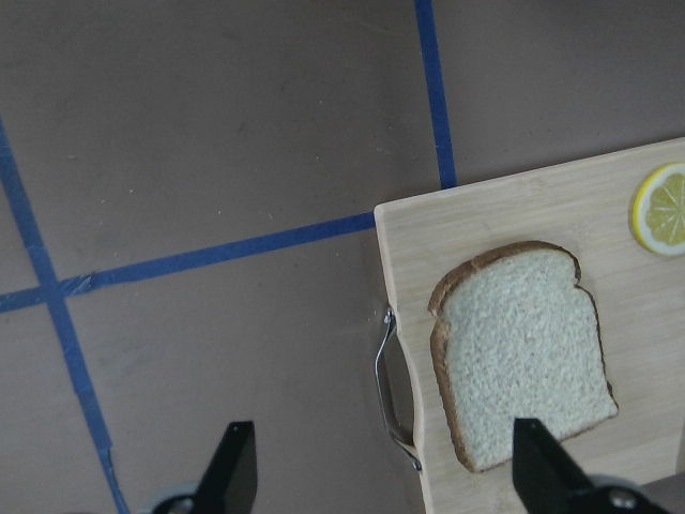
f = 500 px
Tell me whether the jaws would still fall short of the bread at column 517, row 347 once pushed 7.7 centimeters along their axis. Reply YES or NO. YES
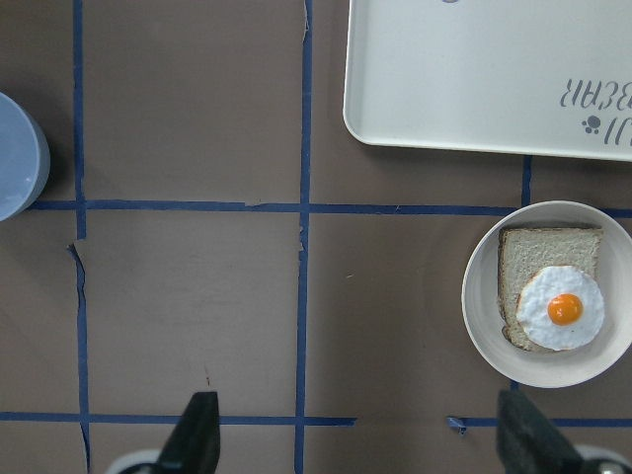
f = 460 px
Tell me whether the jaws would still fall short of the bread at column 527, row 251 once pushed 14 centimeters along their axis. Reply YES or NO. YES
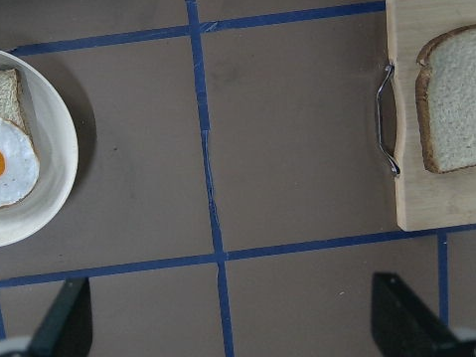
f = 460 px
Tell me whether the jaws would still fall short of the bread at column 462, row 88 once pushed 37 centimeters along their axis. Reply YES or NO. NO
